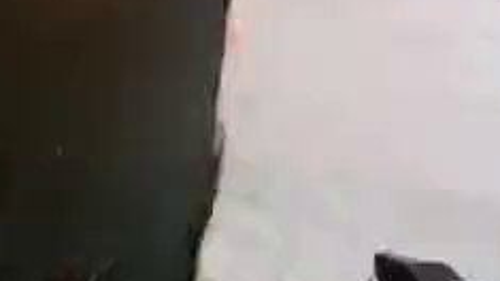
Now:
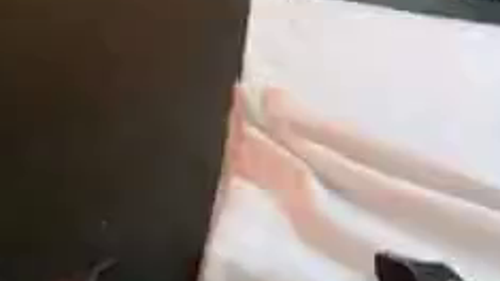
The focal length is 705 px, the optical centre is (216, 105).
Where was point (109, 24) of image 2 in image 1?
out of view
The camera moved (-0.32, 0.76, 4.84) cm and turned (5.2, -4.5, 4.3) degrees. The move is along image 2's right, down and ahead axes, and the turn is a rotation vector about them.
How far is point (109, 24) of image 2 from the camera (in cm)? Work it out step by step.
Same point in image 1: out of view, so can't triangulate
Estimated depth: about 43.4 cm
